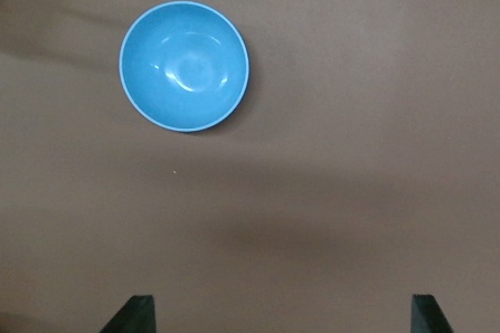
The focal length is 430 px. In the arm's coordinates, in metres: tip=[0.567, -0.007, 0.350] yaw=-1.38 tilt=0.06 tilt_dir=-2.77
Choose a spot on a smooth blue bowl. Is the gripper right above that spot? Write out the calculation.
Smooth blue bowl: pixel (182, 54)
Where the gripper would land: (300, 148)
Offset right in the image ≈ -0.128 m
Offset up in the image ≈ 0.111 m
Image right, in the arm's axes = (cos(yaw), sin(yaw)) = (cos(-1.38), sin(-1.38)) = (0.190, -0.982)
Image up, in the arm's axes = (-sin(yaw), cos(yaw)) = (0.982, 0.190)
Move = offset right * image right + offset up * image up = -0.128 * (0.190, -0.982) + 0.111 * (0.982, 0.190) = (0.085, 0.147) m
Target = tip + move = (0.567, -0.007) + (0.085, 0.147) = (0.652, 0.140) m
Distance to move = sqrt(0.085^2 + 0.147^2) = 0.170 m
Lined up (within 0.02 m)? 0.170 >= 0.02, so no
